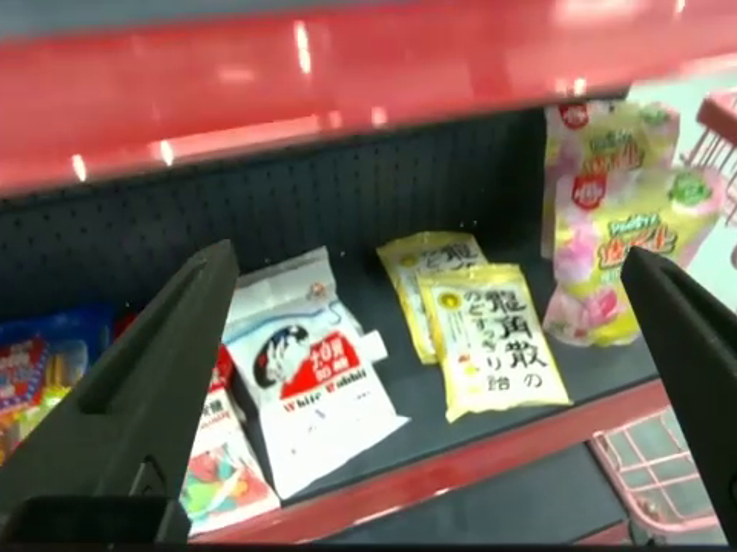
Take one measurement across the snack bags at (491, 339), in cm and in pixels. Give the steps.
True size ~ 12.5 cm
Edge pixels: (436, 352), (541, 329)
Size in pixels = sqrt((541 - 436)**2 + (352 - 329)**2) = 107 px
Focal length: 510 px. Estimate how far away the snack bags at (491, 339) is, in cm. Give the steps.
Depth = focal length * true size / size in pixels = 510 * 12.5 / 107 = 59.6 cm
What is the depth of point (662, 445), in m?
1.00
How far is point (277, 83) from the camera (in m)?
0.16
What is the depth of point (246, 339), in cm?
51.8
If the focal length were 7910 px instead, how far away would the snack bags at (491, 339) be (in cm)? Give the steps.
Depth = focal length * true size / size in pixels = 7910 * 12.5 / 107 = 924.1 cm
